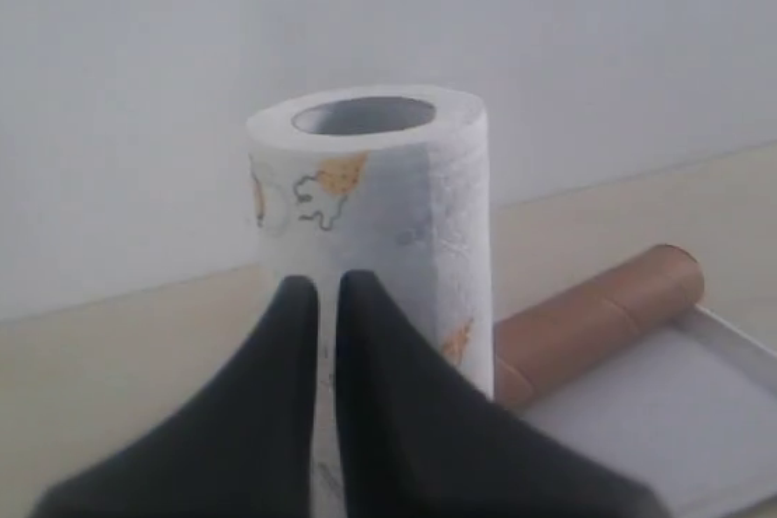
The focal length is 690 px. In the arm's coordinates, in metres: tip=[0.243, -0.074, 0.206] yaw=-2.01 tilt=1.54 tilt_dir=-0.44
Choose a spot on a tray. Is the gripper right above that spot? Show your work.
Tray: at (679, 412)
Where the gripper would land: below the picture
Offset right in the picture: about 0.196 m
Offset up in the picture: about 0.238 m
Picture right, in the arm's axes = (cos(yaw), sin(yaw)) = (cos(-2.01), sin(-2.01)) = (-0.425, -0.905)
Picture up, in the arm's axes = (-sin(yaw), cos(yaw)) = (0.905, -0.425)
Move = offset right * picture right + offset up * picture up = 0.196 * (-0.425, -0.905) + 0.238 * (0.905, -0.425) = (0.132, -0.279) m
Goal = tip + move = (0.243, -0.074) + (0.132, -0.279) = (0.375, -0.353) m
Length of the move = sqrt(0.132^2 + (-0.279)^2) = 0.309 m
Lined up (within 0.02 m)? 0.309 >= 0.02, so no
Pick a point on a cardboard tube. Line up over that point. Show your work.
Cardboard tube: at (563, 335)
Where the gripper would land: below the picture
Offset right in the picture: about 0.136 m
Offset up in the picture: about 0.274 m
Picture right, in the arm's axes = (cos(yaw), sin(yaw)) = (cos(-2.01), sin(-2.01)) = (-0.425, -0.905)
Picture up, in the arm's axes = (-sin(yaw), cos(yaw)) = (0.905, -0.425)
Move = offset right * picture right + offset up * picture up = 0.136 * (-0.425, -0.905) + 0.274 * (0.905, -0.425) = (0.190, -0.240) m
Goal = tip + move = (0.243, -0.074) + (0.190, -0.240) = (0.433, -0.314) m
Length of the move = sqrt(0.190^2 + (-0.240)^2) = 0.306 m
Lined up before moving (within 0.02 m)? 0.306 >= 0.02, so no
